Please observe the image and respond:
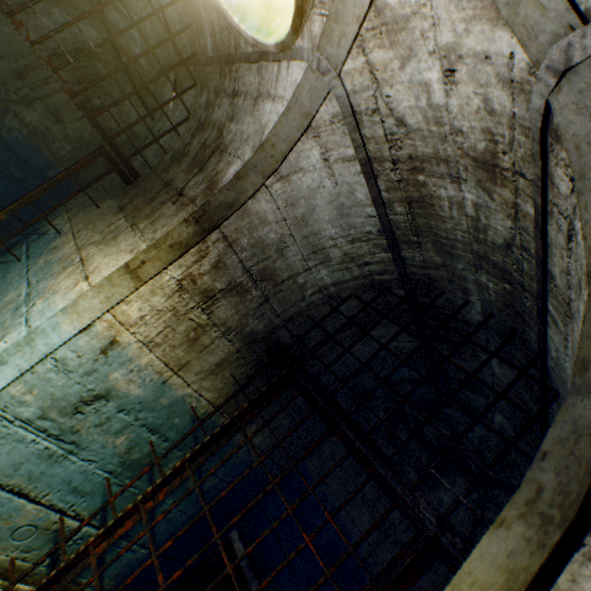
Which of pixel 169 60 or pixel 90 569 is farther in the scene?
pixel 169 60

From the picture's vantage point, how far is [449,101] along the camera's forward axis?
133cm

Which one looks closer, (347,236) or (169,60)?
(347,236)

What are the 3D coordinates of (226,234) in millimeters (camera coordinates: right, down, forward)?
(-361, -322, 2058)

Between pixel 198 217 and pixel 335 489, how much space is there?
16.6ft

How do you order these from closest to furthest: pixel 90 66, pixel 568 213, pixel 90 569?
pixel 568 213 < pixel 90 569 < pixel 90 66

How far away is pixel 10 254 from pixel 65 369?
1.46 meters

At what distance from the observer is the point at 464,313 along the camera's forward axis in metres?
2.24

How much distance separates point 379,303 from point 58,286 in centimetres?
186

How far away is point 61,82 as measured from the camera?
2377 millimetres

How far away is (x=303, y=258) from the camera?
7.48 ft

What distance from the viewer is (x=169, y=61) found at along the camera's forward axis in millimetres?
3147

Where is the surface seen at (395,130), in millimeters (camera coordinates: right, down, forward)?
(418, -690, 1599)

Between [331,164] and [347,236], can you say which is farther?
[347,236]

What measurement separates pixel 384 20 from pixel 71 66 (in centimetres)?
490

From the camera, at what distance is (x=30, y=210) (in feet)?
18.8

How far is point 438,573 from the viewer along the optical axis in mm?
4093

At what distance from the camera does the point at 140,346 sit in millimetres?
2100

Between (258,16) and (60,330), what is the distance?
63.5 inches

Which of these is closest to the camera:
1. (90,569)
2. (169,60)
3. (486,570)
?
(486,570)

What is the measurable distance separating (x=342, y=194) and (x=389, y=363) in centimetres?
156

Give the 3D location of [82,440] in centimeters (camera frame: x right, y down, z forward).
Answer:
(-114, 78, 217)

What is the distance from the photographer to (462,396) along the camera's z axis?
10.2 ft
